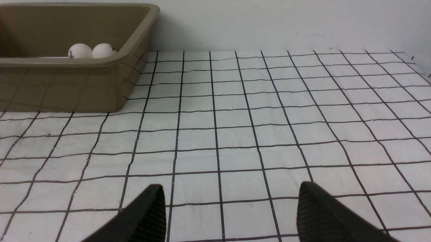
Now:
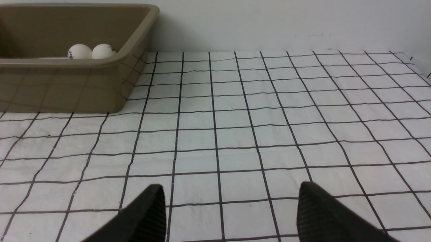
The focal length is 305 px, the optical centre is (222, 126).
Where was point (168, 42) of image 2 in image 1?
[169, 42]
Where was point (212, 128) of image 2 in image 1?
[212, 128]
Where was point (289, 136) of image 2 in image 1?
[290, 135]
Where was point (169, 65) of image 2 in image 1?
[170, 64]
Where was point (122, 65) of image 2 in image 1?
[122, 65]
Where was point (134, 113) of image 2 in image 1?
[134, 113]
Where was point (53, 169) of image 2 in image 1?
[53, 169]
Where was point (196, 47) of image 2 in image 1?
[196, 47]
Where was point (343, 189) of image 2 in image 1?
[344, 189]
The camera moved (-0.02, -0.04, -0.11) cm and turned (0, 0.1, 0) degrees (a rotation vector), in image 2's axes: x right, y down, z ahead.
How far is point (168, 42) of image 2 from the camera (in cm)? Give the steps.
Match in image 1: (169, 42)
Lens distortion: small
With the camera's turn undone = (169, 42) rotated by (0, -0.1, 0) degrees = (168, 42)
Disparity in x = 168 - 168 = 0 px, too small to triangulate
Depth by eye ~ 57.6 cm
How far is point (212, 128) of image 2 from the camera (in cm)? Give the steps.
Match in image 1: (212, 128)
Lens distortion: small
With the camera's turn undone = (212, 128) rotated by (0, -0.1, 0) degrees = (211, 128)
Disparity in x = 211 - 212 = -1 px, too small to triangulate
Depth by eye ~ 39.3 cm
